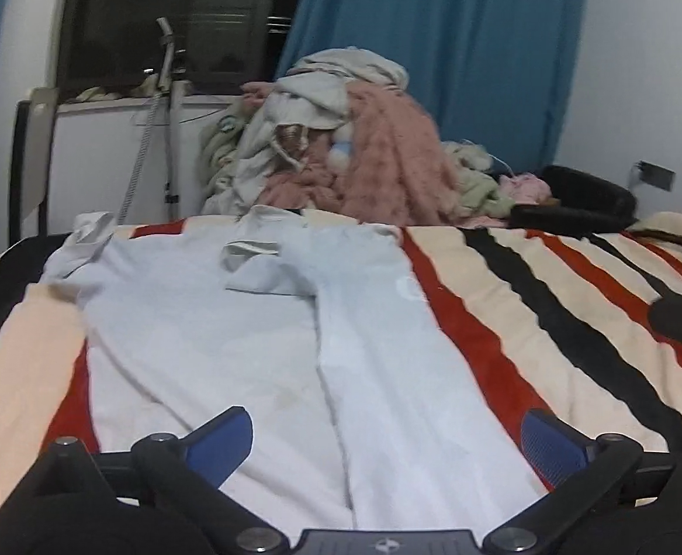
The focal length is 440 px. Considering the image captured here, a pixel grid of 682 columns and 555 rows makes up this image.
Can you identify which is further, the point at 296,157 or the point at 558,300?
the point at 296,157

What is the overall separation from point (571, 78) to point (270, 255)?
2101 mm

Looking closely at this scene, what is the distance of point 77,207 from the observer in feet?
5.09

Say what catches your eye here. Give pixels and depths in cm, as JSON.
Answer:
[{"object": "pale blue-white shirt", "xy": [245, 345], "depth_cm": 42.9}, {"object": "striped blanket", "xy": [589, 321], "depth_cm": 61.1}]

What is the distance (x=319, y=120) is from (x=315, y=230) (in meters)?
0.69

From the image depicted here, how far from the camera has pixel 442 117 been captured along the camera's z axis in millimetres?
1816

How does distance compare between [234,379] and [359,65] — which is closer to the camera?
[234,379]

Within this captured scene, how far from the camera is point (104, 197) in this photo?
1.58 meters

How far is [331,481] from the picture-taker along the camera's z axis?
0.28 metres

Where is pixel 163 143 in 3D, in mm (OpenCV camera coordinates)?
(-659, -494, 1456)

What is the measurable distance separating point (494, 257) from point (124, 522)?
2.571 ft

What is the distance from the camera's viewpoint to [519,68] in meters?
1.81

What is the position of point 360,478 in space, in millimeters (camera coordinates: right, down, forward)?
(11, 136, 272)

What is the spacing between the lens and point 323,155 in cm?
130.7

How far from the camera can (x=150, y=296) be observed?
0.48 metres

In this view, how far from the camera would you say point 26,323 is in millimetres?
392

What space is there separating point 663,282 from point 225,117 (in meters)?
1.41

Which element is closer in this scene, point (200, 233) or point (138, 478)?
point (138, 478)
